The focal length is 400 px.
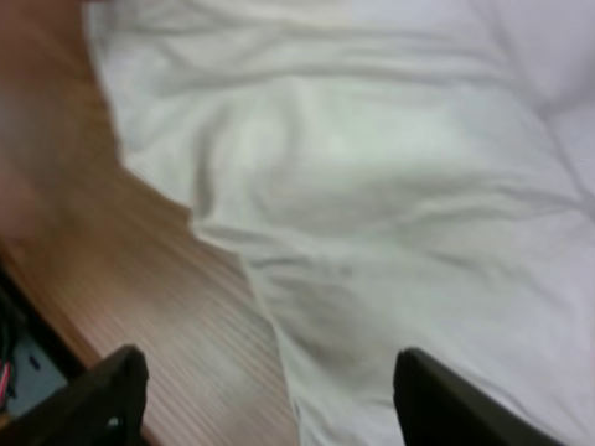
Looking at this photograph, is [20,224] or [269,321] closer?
[269,321]

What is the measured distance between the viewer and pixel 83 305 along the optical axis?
35.4cm

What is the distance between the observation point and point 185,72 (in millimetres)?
321

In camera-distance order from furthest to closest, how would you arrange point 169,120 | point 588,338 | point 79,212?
point 79,212 → point 169,120 → point 588,338

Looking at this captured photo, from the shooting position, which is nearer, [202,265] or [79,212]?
[202,265]

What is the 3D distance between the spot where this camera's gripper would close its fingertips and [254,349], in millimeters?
238

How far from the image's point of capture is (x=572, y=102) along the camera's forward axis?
0.882 feet

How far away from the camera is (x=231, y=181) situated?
31.9 centimetres

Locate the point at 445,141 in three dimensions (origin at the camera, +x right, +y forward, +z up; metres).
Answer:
(0.102, 0.285, 0.056)

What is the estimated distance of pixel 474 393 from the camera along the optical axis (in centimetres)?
7.2

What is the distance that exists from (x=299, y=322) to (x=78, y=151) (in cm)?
24.5

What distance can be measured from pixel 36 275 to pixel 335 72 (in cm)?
32.6

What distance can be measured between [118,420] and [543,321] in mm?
285

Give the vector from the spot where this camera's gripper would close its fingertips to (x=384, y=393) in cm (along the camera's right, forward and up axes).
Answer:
(6.7, 19.0, -8.4)

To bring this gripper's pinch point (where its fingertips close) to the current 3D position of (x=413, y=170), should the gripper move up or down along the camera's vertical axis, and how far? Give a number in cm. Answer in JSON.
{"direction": "up", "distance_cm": 7.2}

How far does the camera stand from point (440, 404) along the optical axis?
0.073m

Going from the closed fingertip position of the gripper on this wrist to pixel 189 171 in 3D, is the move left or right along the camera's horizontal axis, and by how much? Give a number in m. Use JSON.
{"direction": "left", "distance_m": 0.083}

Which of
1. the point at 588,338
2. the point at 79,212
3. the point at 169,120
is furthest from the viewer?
the point at 79,212

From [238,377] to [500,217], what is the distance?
0.757 ft

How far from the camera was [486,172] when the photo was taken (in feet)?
0.922

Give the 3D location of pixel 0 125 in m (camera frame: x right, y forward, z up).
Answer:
(-0.285, 0.363, 0.093)

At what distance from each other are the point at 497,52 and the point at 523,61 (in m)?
0.017

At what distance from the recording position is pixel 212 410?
33.4 cm

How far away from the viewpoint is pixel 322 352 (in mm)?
297

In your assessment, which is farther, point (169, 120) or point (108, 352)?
point (108, 352)

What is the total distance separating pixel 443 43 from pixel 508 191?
11.0 cm

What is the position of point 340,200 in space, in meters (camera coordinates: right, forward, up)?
(0.031, 0.302, 0.017)
